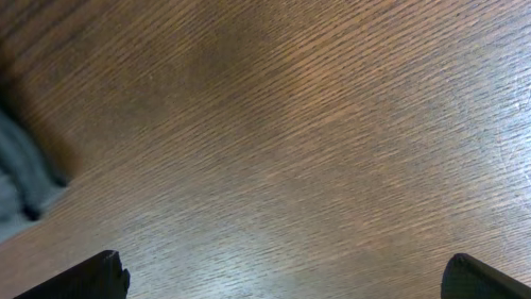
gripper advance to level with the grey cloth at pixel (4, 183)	4.3in
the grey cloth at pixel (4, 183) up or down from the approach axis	Down
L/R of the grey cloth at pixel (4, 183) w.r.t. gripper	Left
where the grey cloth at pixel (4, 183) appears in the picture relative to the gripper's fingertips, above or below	Above
